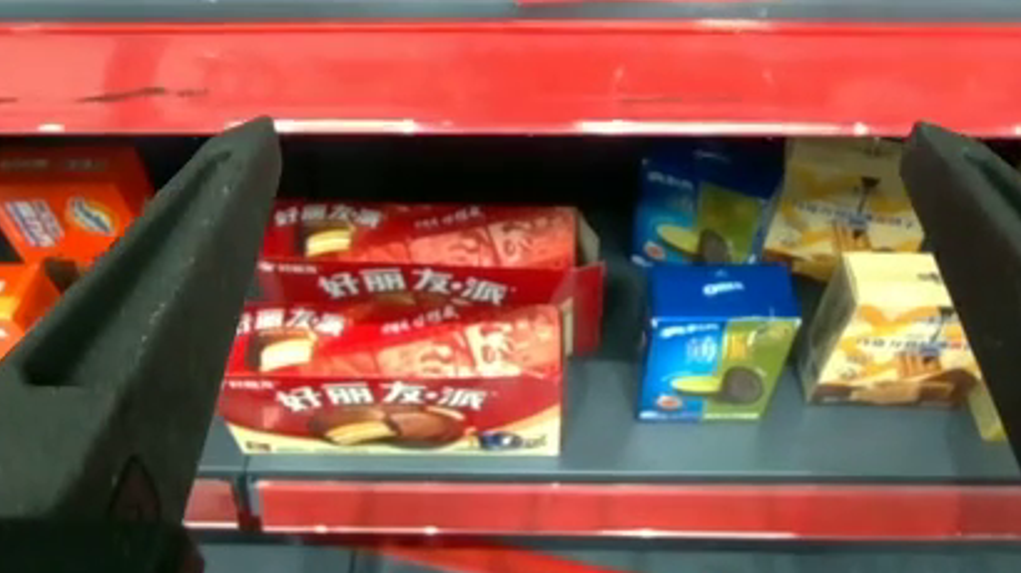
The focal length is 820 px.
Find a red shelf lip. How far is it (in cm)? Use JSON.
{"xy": [569, 78], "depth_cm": 25.0}
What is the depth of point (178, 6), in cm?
25.0
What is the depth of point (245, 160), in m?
0.111
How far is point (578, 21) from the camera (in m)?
0.245
